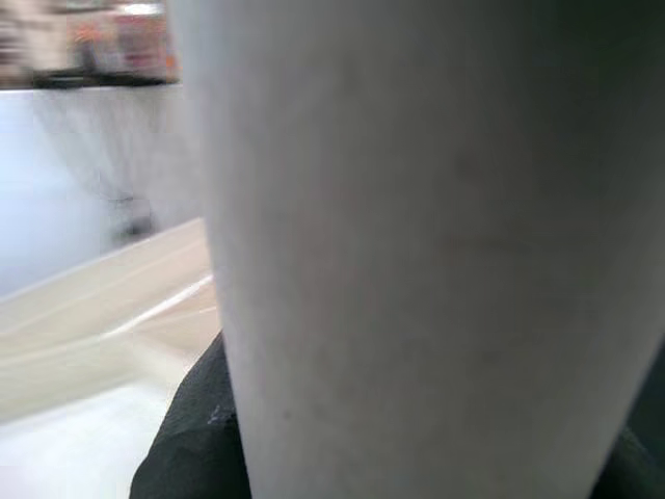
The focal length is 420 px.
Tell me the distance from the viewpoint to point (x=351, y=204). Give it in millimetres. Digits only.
49
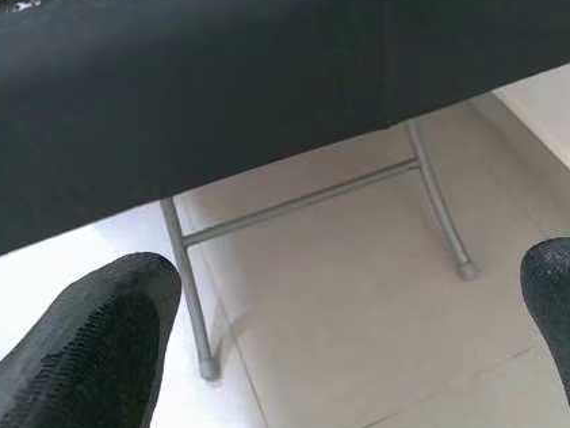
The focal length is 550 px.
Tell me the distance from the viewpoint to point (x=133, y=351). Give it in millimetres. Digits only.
79
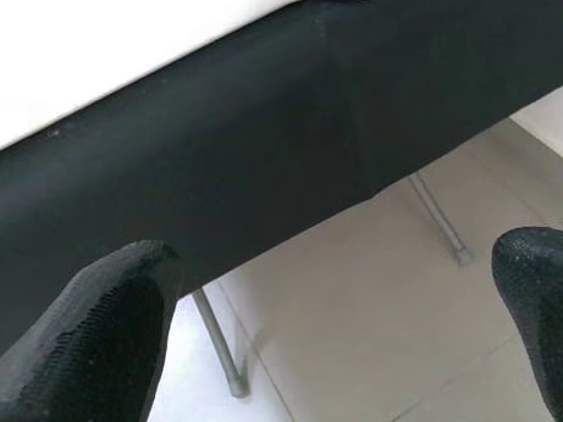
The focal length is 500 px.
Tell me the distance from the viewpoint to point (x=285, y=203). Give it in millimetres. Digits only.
350
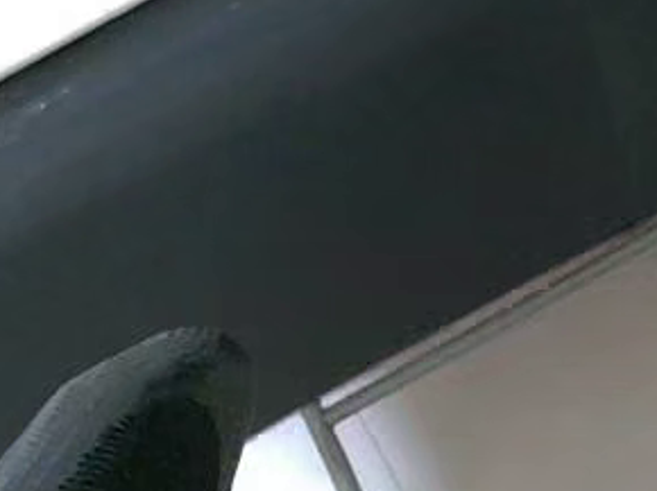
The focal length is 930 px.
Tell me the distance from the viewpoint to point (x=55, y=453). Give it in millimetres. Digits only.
75
